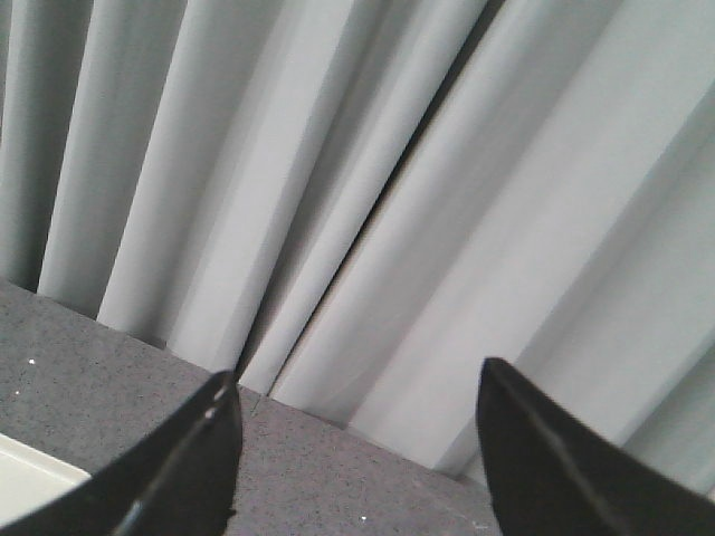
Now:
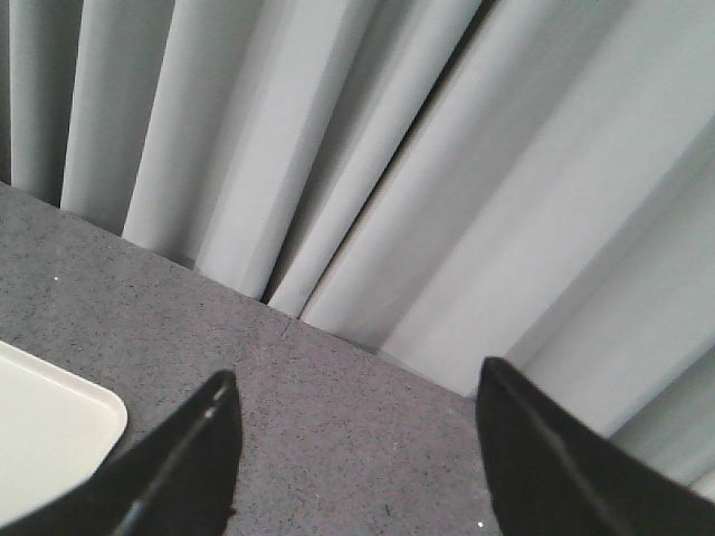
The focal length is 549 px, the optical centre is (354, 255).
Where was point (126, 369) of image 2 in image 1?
[98, 449]
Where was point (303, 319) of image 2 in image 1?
[272, 396]
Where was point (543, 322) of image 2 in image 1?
hidden
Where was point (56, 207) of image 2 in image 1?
[33, 292]
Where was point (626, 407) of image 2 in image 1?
hidden
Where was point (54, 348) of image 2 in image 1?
[28, 430]
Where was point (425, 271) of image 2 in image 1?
[388, 346]
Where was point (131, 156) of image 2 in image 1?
[109, 243]
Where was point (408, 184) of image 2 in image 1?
[369, 265]
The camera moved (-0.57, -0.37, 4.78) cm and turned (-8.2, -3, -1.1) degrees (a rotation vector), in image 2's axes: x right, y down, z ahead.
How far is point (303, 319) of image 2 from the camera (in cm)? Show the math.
Match in image 1: (272, 396)
Lens distortion: small
With the camera's turn undone = (272, 396) rotated by (8.2, 3, 1.1) degrees = (301, 313)
Parallax in y = 313 - 319 = -6 px, too small to triangulate
Depth: about 68.4 cm
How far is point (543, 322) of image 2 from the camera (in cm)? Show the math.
Match in image 1: hidden, so can't triangulate
Depth: about 62.0 cm
